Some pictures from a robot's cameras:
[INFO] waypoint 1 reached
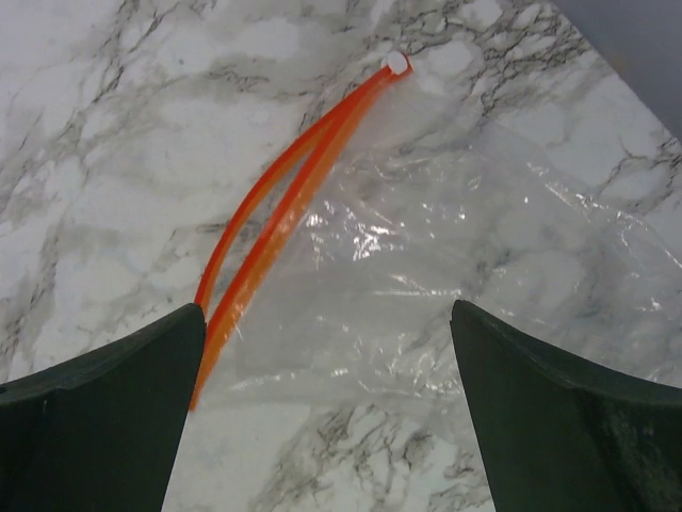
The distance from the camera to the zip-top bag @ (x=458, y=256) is 28.9 cm.
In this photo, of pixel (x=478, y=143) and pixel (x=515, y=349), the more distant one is pixel (x=478, y=143).
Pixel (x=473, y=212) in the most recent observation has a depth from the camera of 29.1 cm.
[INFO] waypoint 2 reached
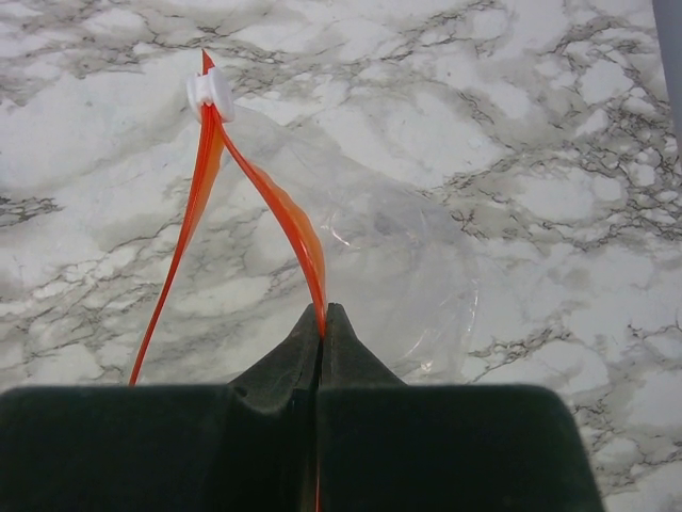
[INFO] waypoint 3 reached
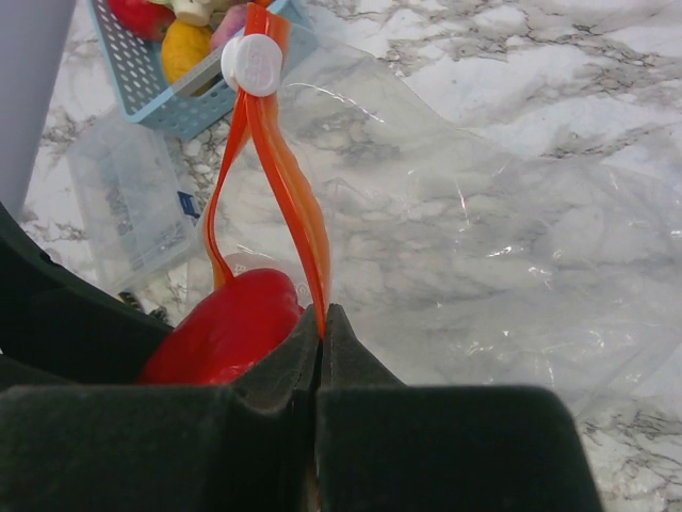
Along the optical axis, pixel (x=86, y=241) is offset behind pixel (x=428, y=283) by 17.0 cm.
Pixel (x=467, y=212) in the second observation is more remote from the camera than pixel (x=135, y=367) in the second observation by 5.2 cm.
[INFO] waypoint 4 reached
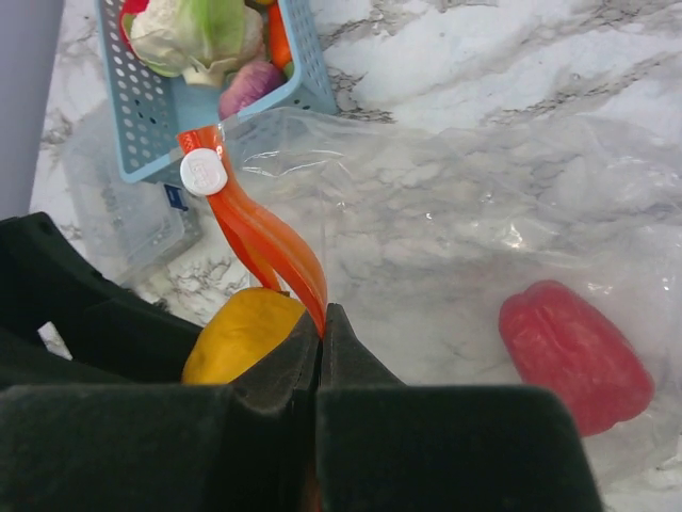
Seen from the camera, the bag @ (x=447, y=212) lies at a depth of 34.3 cm.
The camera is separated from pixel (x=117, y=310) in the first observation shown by 26.8 cm.
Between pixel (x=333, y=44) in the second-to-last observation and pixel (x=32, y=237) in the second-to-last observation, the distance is 49.4 cm.
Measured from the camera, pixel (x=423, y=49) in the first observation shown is 29.2 cm away.
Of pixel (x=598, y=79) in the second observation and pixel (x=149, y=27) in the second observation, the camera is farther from pixel (x=598, y=79) in the second observation.
